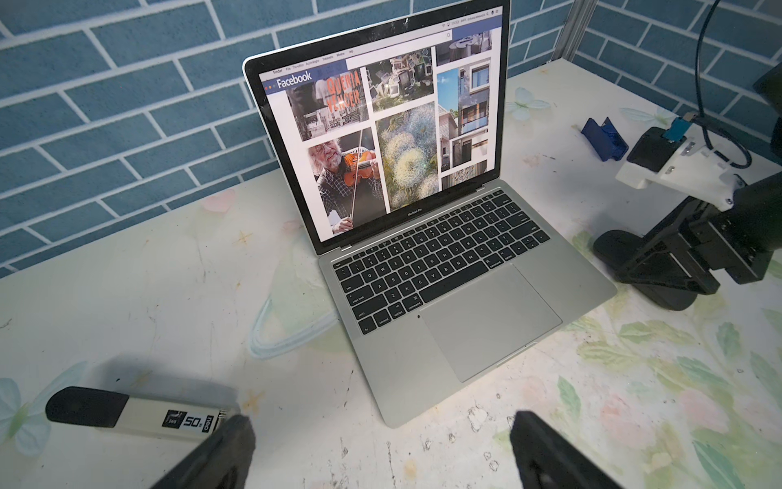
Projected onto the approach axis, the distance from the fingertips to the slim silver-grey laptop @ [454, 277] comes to 0.24m.
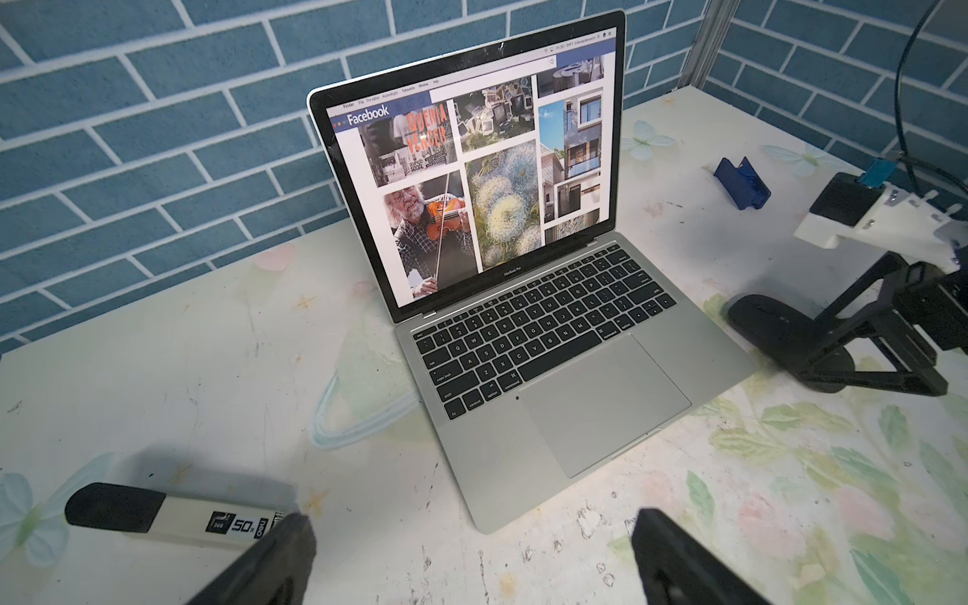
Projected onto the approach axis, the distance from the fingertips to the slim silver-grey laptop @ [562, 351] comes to 0.24m.
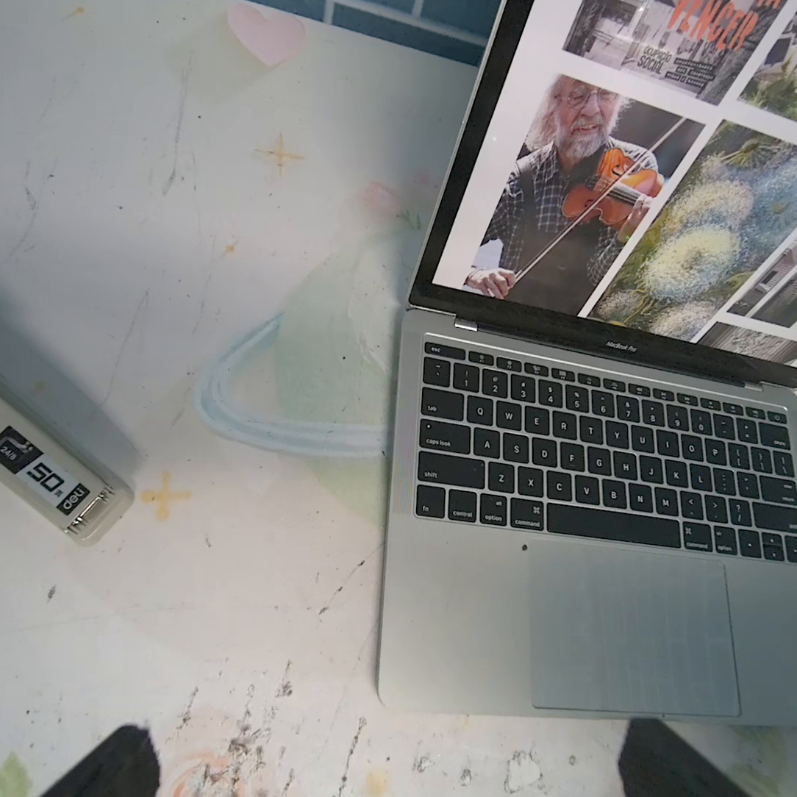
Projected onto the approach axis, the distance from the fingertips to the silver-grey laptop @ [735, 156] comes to 0.21m.
